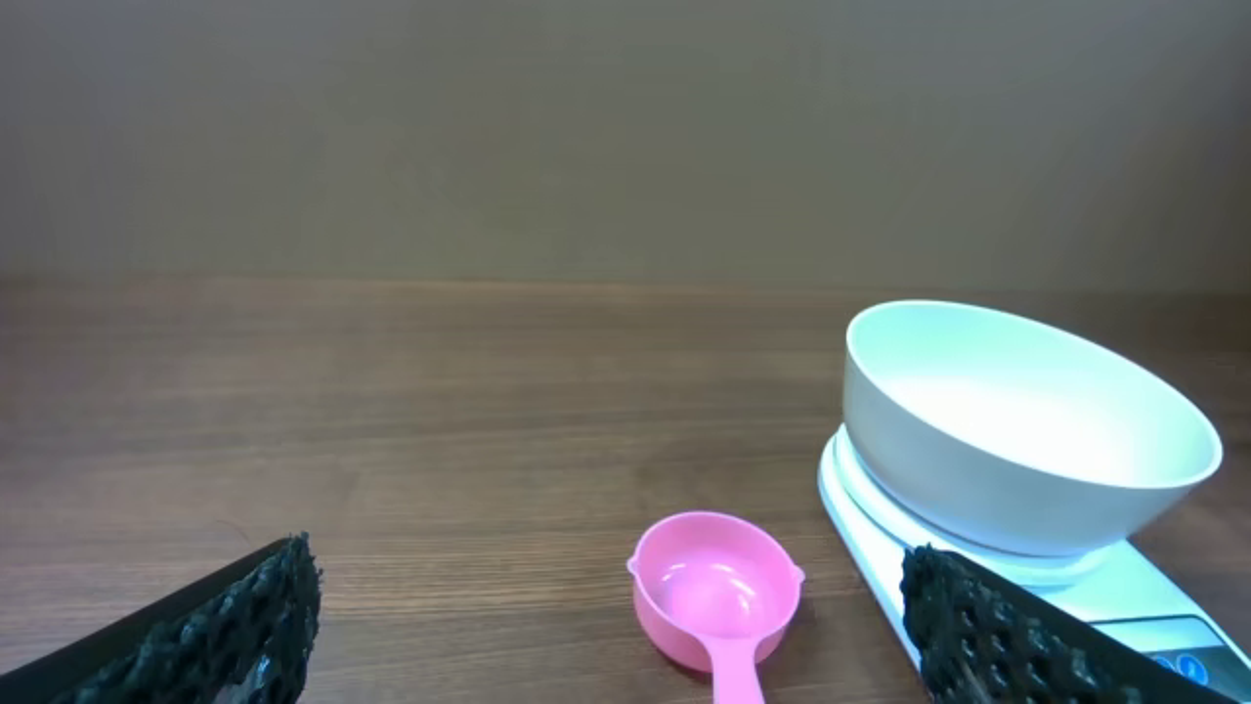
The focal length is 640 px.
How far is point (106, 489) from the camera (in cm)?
33.6
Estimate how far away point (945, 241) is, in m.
0.670
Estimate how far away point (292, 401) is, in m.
0.417
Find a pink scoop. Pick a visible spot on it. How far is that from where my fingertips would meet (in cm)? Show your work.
Where the fingertips would meet: at (620, 579), depth ≈ 9.5 cm
Pink scoop: at (718, 577), depth ≈ 31.0 cm
Forward = object depth − fingertip depth = 31.0 − 9.5 = 21.5 cm
Right of the fingertips ≈ 4.5 cm
Down from the fingertips ≈ 7.5 cm
Straight-line distance = √(forward² + right² + down²) = √(21.5² + 4.5² + 7.5²) = 23.2 cm
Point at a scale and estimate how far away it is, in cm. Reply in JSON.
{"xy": [1144, 615], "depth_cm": 29.5}
